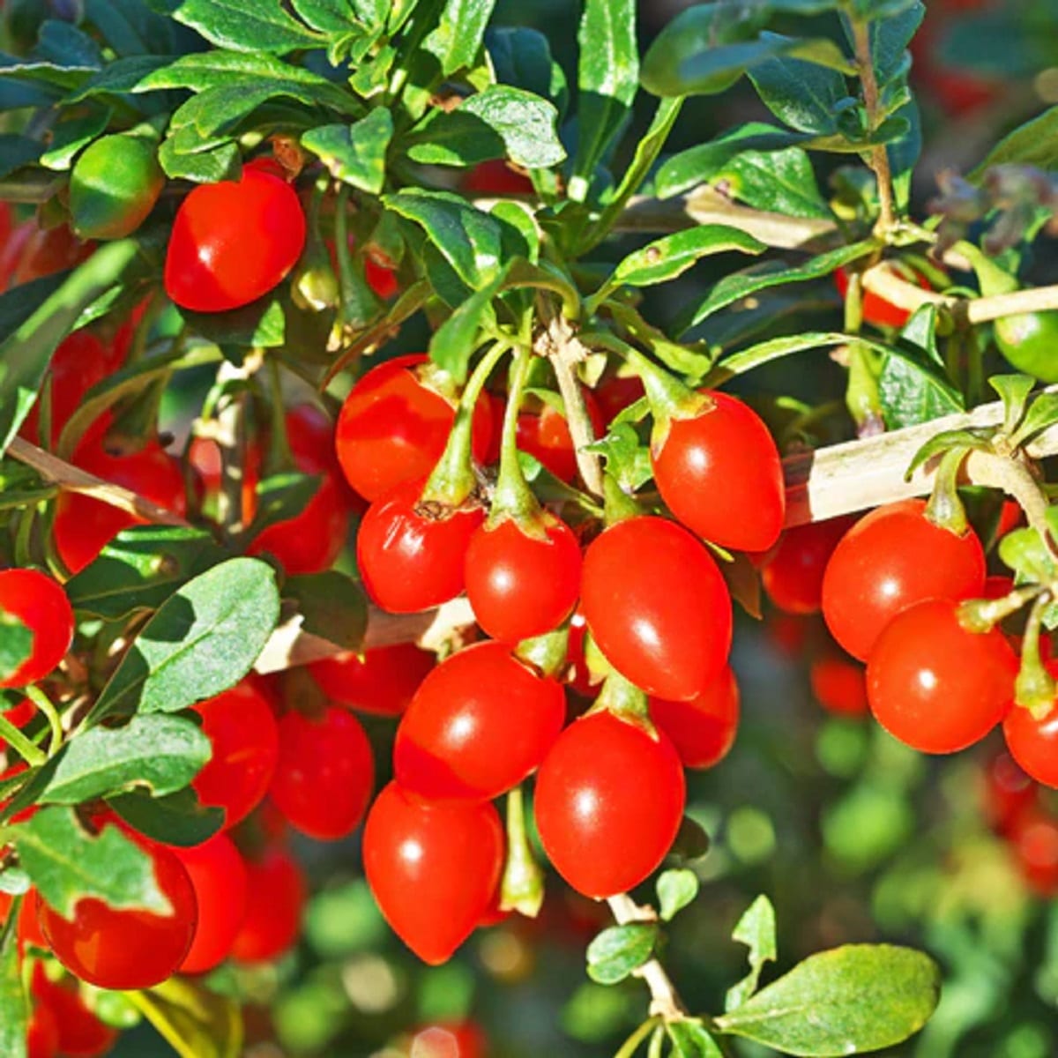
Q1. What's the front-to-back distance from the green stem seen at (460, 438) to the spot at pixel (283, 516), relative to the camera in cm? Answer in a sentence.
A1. The spot at pixel (283, 516) sits deeper in the scene than the green stem seen at (460, 438), by 3.6 centimetres.

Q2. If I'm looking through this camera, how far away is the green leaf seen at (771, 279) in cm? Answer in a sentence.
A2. The green leaf seen at (771, 279) has a depth from the camera of 21.7 centimetres.

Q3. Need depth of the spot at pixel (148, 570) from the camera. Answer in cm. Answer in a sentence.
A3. The spot at pixel (148, 570) lies at roughly 22.2 centimetres from the camera.

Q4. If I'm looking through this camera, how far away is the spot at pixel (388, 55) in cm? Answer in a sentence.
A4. The spot at pixel (388, 55) has a depth from the camera of 21.2 centimetres.

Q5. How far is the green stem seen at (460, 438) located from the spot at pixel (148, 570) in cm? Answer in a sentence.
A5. The spot at pixel (148, 570) lies at a distance from the green stem seen at (460, 438) of about 3.4 centimetres.

